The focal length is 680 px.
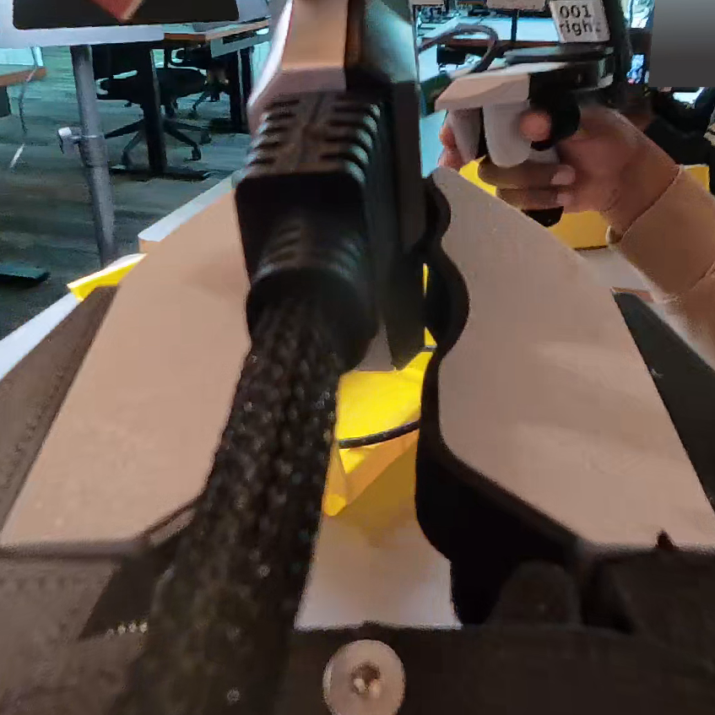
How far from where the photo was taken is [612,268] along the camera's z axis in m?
0.81

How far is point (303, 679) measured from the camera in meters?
0.06

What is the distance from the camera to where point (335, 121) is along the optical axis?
7.9 cm

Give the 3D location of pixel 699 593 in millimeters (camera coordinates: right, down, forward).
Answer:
(30, 19, 65)

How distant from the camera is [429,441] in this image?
0.251ft

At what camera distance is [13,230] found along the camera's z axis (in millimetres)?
2894

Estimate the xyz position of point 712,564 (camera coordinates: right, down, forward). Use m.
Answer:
(0.032, 0.018, 0.067)

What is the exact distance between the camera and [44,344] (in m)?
0.09

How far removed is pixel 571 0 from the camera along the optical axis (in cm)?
40.7

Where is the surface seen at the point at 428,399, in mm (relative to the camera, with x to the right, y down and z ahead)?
(8, 4, 80)

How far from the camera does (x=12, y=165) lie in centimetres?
369.2

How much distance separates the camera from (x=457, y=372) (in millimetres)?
83
